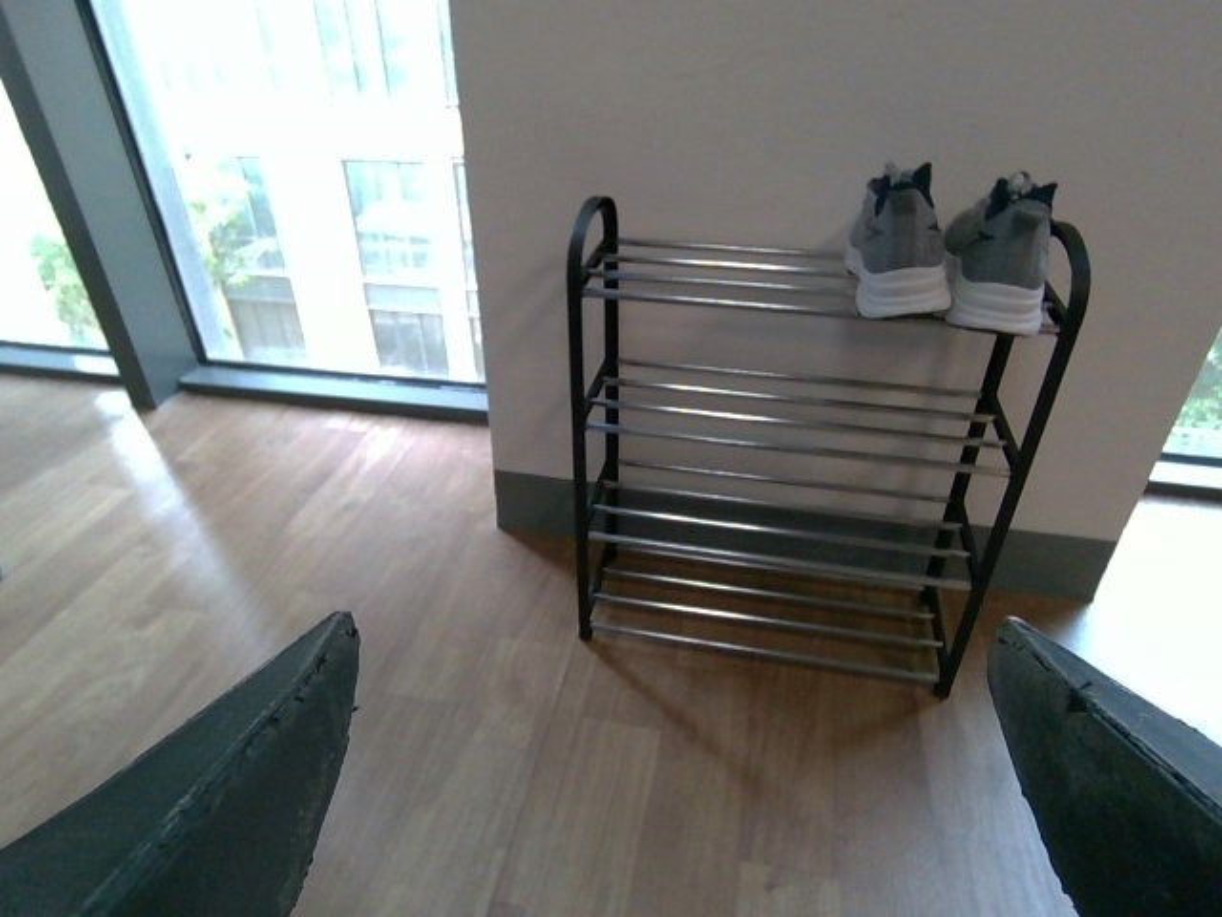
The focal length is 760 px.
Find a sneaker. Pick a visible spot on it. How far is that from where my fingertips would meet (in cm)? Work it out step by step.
Where the fingertips would meet: pixel (670, 638), depth ≈ 10.0 cm
Sneaker: pixel (898, 253), depth ≈ 64.0 cm
Ahead = object depth − fingertip depth = 64.0 − 10.0 = 54.0 cm
Right of the fingertips ≈ 23.5 cm
Down from the fingertips ≈ -20.4 cm
Total distance = √(ahead² + right² + down²) = √(54.0² + 23.5² + (-20.4)²) = 62.3 cm
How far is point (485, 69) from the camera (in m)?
0.860
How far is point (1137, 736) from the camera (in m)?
0.075
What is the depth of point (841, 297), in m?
0.869
